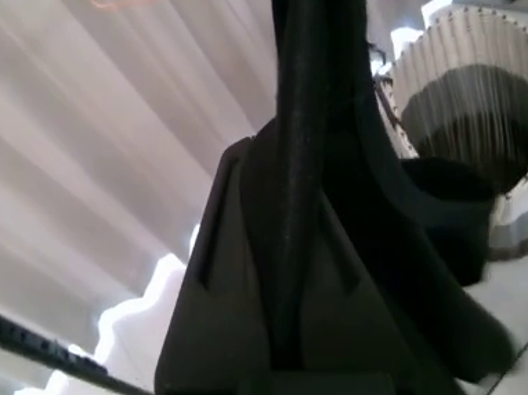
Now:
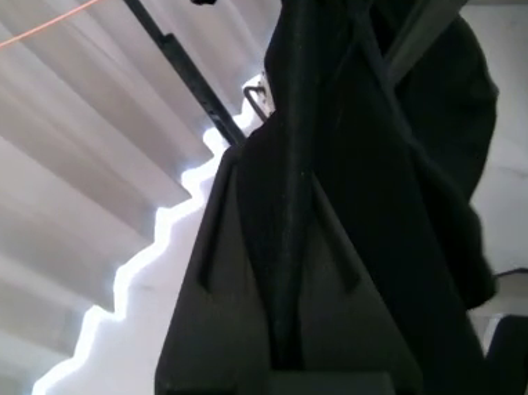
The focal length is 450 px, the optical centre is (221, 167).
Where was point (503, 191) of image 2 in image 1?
out of view
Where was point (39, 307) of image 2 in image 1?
[121, 241]
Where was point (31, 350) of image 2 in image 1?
[106, 278]
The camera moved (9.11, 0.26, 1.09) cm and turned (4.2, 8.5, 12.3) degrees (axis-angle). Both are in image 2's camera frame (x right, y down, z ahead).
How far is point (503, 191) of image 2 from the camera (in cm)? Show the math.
Same point in image 1: out of view, so can't triangulate
Estimated depth ≈ 111.6 cm
